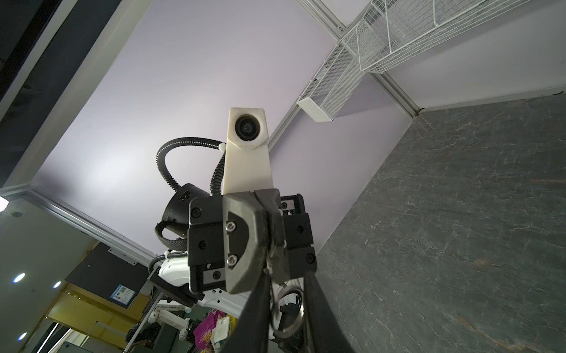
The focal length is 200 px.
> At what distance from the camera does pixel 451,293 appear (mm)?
The camera is 362 mm from pixel 451,293.
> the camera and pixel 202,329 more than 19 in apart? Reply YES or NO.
YES
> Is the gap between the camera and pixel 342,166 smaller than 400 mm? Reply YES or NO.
NO
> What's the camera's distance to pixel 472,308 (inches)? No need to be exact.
About 13 in from the camera.
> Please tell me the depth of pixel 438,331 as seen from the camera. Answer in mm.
348 mm or so.
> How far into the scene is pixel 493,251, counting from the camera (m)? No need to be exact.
0.35 m from the camera.
